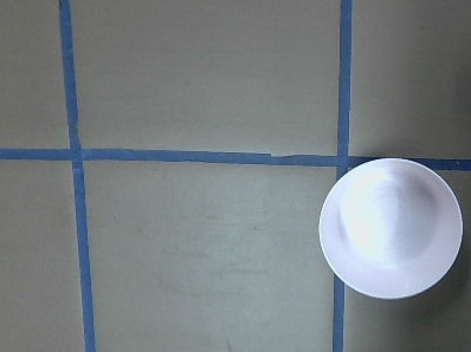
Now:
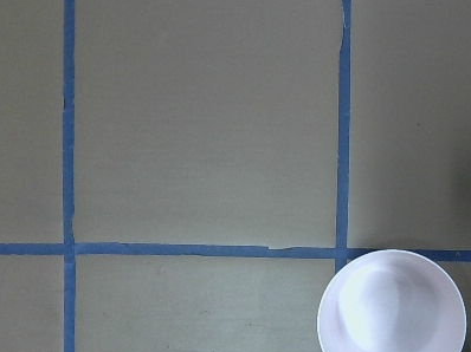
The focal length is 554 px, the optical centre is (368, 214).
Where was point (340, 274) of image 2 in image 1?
[341, 182]
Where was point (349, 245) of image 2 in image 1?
[350, 153]
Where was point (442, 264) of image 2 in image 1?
[440, 172]
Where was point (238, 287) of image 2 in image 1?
[242, 193]
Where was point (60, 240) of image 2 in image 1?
[67, 146]
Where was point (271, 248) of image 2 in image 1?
[274, 155]
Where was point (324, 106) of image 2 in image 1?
[326, 10]
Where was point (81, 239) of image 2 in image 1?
[87, 145]
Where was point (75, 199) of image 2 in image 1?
[78, 104]
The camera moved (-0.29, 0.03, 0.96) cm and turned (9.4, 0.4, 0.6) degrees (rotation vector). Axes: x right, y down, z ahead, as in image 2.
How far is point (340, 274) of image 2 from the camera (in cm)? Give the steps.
Same point in image 1: (341, 182)
Lens distortion: small
Without the rotation = (341, 182) rotated by (-9.4, -0.4, -0.6) degrees = (337, 273)
Shift in x = 337 − 340 = -3 px, too small to triangulate
Depth ≈ 45.2 cm
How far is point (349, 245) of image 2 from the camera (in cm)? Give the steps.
Same point in image 1: (350, 153)
Lens distortion: small
Without the rotation = (350, 153) rotated by (-9.4, -0.4, -0.6) degrees = (346, 244)
Shift in x = 346 − 349 = -3 px, too small to triangulate
Depth ≈ 48.5 cm
